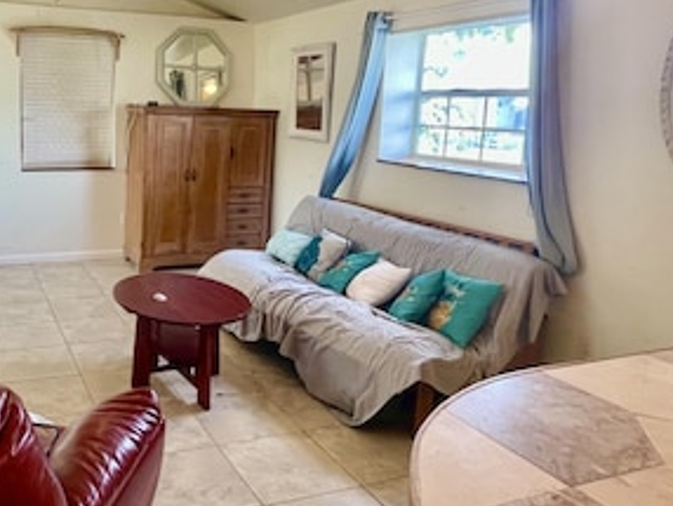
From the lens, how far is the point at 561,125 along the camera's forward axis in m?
3.22

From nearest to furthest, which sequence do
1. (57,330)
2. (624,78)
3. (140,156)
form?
1. (624,78)
2. (57,330)
3. (140,156)

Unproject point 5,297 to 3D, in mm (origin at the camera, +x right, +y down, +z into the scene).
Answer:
(-2356, 335, 3945)

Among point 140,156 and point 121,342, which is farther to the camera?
point 140,156

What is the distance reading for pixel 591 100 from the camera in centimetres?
313

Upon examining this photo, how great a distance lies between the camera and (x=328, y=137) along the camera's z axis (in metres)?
4.73

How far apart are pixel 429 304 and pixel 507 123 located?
1.15 meters

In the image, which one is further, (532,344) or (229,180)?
(229,180)

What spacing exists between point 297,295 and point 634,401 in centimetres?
230

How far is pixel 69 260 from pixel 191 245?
3.61 feet

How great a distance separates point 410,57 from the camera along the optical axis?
412 centimetres

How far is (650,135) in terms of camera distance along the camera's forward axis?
9.68ft

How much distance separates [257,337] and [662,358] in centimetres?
232

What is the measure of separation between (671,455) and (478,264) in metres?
2.25

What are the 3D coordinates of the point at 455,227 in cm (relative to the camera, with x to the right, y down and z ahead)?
(61, -17, 377)

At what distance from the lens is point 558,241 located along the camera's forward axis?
3.22 meters

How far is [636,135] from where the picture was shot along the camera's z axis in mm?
2994

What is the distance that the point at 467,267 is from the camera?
11.0 feet

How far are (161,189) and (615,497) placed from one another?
14.1 feet

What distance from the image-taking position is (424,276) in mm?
3333

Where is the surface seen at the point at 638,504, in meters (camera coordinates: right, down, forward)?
(0.35, 0.30, 0.93)

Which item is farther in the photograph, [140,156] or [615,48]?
[140,156]

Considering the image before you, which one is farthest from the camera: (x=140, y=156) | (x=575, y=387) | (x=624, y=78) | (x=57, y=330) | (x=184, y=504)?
(x=140, y=156)
